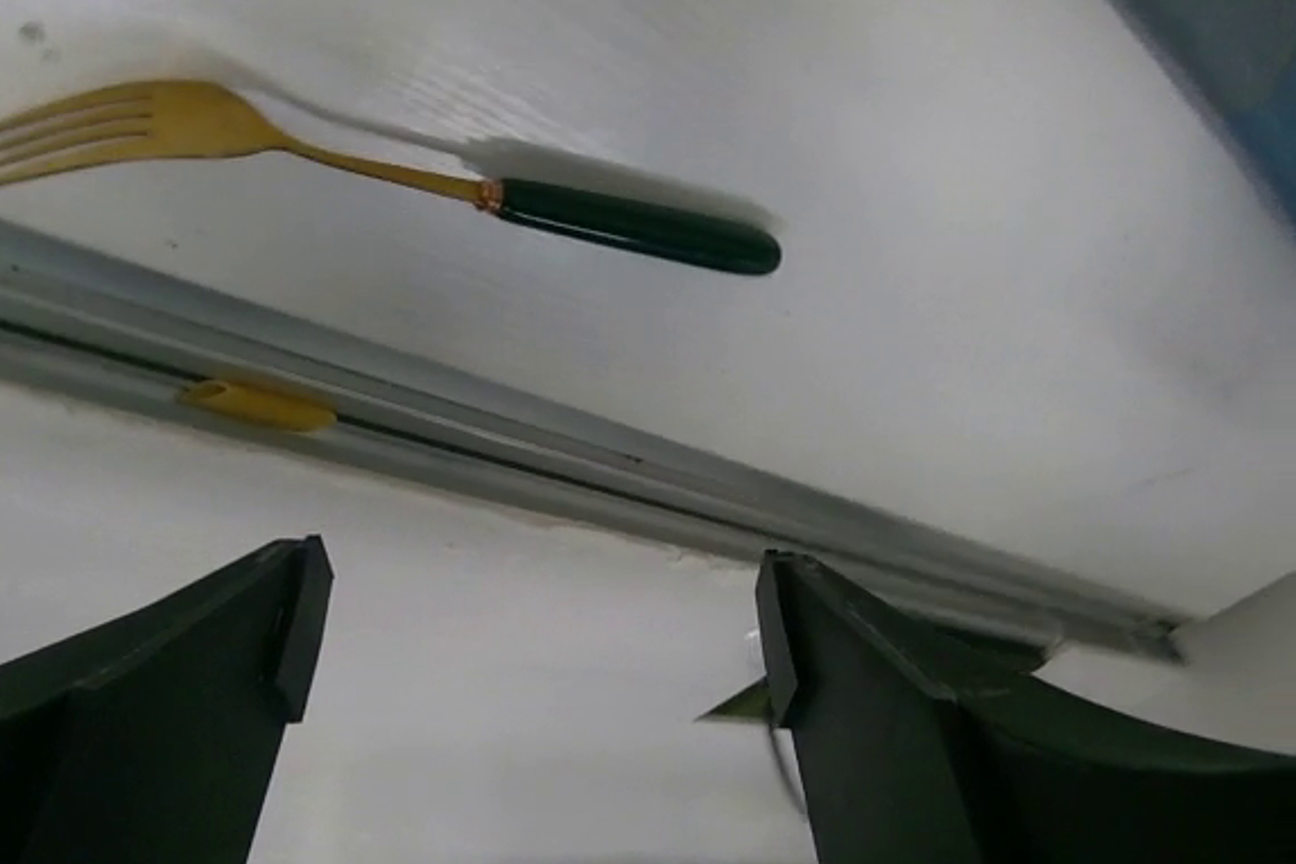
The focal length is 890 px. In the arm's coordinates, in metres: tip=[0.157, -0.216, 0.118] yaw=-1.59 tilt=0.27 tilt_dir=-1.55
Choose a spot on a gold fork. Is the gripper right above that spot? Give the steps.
Gold fork: at (161, 118)
Going straight down, the gripper lands at: (434, 200)
Offset right in the image ≈ -0.054 m
Offset up in the image ≈ 0.031 m
Image right, in the arm's axes = (cos(yaw), sin(yaw)) = (cos(-1.59), sin(-1.59)) = (-0.019, -1.000)
Image up, in the arm's axes = (-sin(yaw), cos(yaw)) = (1.000, -0.019)
Move = offset right · image right + offset up · image up = -0.054 · (-0.019, -1.000) + 0.031 · (1.000, -0.019) = (0.032, 0.053) m
Goal = tip + move = (0.157, -0.216) + (0.032, 0.053) = (0.189, -0.163) m
Length of the move = √(0.032² + 0.053²) = 0.062 m
Lined up (within 0.02 m)? 0.062 ≥ 0.02, so no
